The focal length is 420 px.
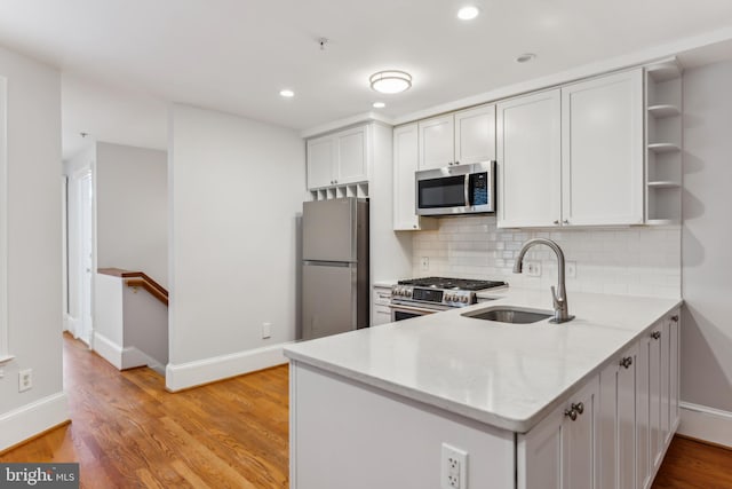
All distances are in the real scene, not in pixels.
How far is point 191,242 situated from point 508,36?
2931 millimetres

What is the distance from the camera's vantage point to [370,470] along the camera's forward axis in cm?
126

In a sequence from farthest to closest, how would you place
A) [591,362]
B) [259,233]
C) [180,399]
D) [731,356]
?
[259,233] > [180,399] > [731,356] > [591,362]

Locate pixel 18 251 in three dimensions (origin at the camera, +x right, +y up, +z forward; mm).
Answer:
(-2221, -44, 2672)

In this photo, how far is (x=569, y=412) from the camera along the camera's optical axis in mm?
1147

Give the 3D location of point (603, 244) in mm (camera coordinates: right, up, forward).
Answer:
(1738, 0, 3059)

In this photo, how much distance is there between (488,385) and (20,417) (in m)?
2.99

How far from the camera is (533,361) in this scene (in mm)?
1339

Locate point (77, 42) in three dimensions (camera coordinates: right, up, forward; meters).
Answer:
(-1.73, 1.21, 2.51)

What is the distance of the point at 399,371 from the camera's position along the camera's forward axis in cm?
125

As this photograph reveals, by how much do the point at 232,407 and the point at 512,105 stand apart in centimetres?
317

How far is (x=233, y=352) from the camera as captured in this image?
13.0 feet

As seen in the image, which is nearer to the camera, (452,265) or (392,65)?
(392,65)

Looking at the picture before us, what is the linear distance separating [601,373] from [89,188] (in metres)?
5.84

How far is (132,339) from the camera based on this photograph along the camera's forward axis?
4.25m

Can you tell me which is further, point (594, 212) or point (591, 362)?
point (594, 212)

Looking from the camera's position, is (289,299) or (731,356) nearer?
(731,356)

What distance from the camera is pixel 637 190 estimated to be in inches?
104

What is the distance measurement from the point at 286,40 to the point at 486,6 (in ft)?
3.75

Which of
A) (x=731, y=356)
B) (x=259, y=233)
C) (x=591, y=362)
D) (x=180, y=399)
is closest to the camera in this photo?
(x=591, y=362)

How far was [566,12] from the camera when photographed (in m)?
2.17

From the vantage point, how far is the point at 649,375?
6.48 feet

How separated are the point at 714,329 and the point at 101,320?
5658 mm
